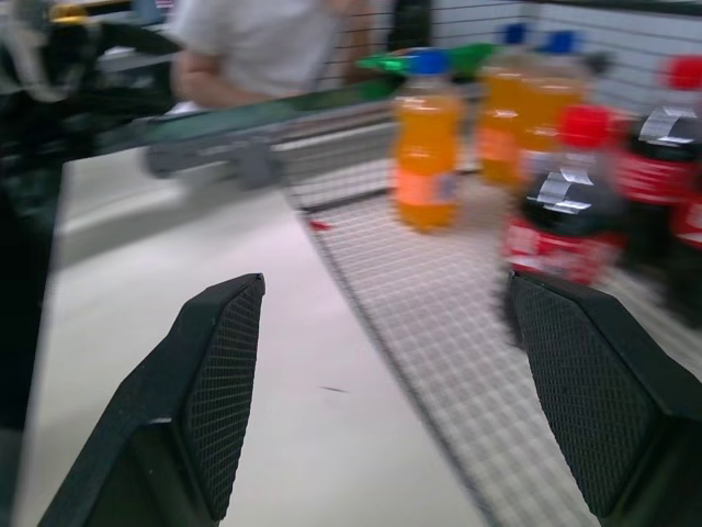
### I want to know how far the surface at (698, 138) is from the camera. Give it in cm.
roughly 28.4 cm

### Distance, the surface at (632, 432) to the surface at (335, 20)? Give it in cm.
roughly 103.9 cm

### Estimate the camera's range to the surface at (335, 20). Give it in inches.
roughly 37.0 in

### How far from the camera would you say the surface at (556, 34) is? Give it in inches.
roughly 15.8 in

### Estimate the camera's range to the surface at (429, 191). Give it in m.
roughly 0.398 m

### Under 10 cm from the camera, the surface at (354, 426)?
no

